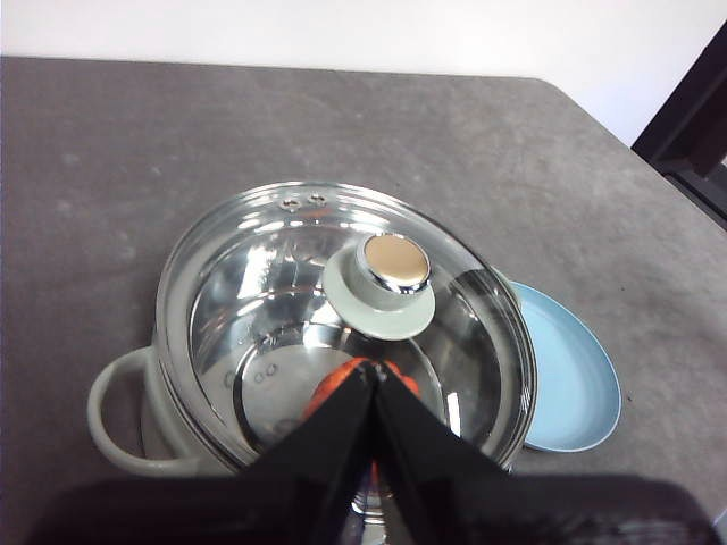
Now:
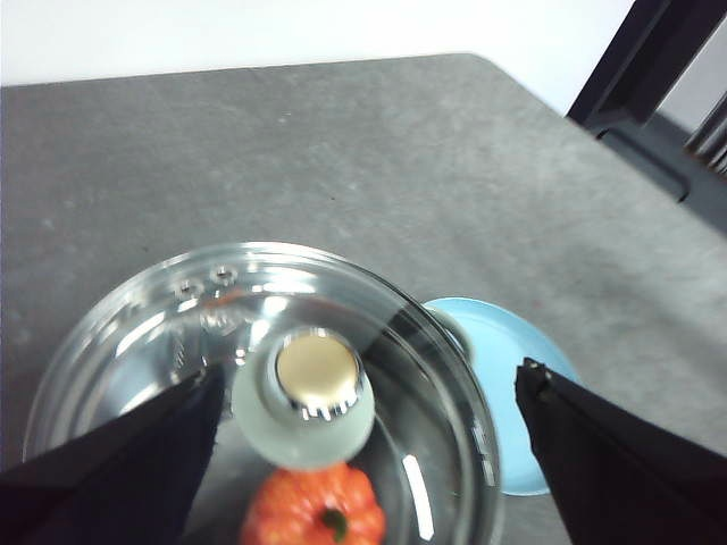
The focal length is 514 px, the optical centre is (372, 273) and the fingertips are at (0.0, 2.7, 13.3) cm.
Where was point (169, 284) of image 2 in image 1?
[275, 197]
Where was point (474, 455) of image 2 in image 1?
[515, 375]
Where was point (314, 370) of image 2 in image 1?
[393, 260]
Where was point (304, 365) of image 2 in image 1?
[386, 255]
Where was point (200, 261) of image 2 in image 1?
[300, 187]
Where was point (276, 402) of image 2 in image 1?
[361, 278]
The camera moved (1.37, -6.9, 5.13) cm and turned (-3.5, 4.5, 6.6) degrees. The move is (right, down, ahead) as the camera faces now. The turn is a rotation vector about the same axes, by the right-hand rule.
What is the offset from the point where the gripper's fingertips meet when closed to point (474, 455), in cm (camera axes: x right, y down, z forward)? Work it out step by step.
Match in image 1: (515, 375)
Lens distortion: small
Corrected for the turn = (515, 375) rotated by (3.5, -4.5, -6.6) degrees = (480, 327)
Shift in y = 327 - 455 = -128 px
Pixels from centre = 327 - 273 = 54 px
Depth = (focal length * move down - pixels from centre * move ahead) / shift = (514 * (-6.9) - 54 * 5.13) / (-128) = (-3546.6 - 277.02) / (-128) = -3823.62 / (-128) = 29.9 cm
Right of the camera = (x - centre x) * depth / focal length = (474 - 372) * 29.9 / 514 = 5.9 cm
Down from the camera = (y - centre y) * depth / focal length = (455 - 273) * 29.9 / 514 = 10.6 cm
Offset = (right, down, depth) - fingertips = (5.9, 10.6, 29.9) - (0.0, 2.7, 13.3) = (5.9, 7.9, 16.6) cm
Would the fingertips close on that exact spot? no
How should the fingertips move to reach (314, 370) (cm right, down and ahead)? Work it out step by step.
Match in image 1: (393, 260)
Lens distortion: small
Corrected for the turn = (393, 260) rotated by (3.5, -4.5, -6.6) degrees = (349, 229)
Shift in y = 229 - 370 = -141 px
Pixels from centre = 229 - 273 = -44 px
Depth = (focal length * move down - pixels from centre * move ahead) / shift = (514 * (-6.9) - (-44) * 5.13) / (-141) = (-3546.6 - (-225.72)) / (-141) = -3320.88 / (-141) = 23.6 cm
Right of the camera = (x - centre x) * depth / focal length = (314 - 372) * 23.6 / 514 = -2.7 cm
Down from the camera = (y - centre y) * depth / focal length = (370 - 273) * 23.6 / 514 = 4.5 cm
Offset = (right, down, depth) - fingertips = (-2.7, 4.5, 23.6) - (0.0, 2.7, 13.3) = (-2.7, 1.8, 10.3) cm
Would the fingertips close on that exact spot? no
